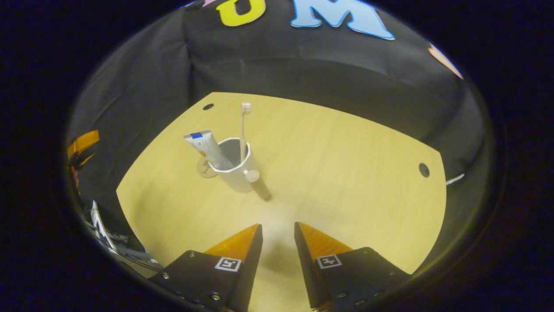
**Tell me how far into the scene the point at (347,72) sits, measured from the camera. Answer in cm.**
About 35.9cm.

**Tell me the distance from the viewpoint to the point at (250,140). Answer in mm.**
Approximately 400mm.

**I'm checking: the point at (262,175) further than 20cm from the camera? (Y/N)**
Y

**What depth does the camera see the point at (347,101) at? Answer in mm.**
Approximately 444mm.

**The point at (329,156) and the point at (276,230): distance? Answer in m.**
Estimated: 0.234m.

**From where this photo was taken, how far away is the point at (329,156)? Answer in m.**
I'd say 0.339m.

